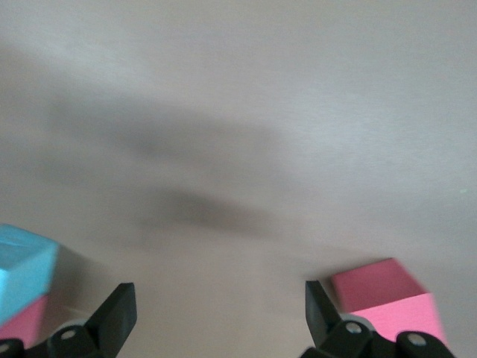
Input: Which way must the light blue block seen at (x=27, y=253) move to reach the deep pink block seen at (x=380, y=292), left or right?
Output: right
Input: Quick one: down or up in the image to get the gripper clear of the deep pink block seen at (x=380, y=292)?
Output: up
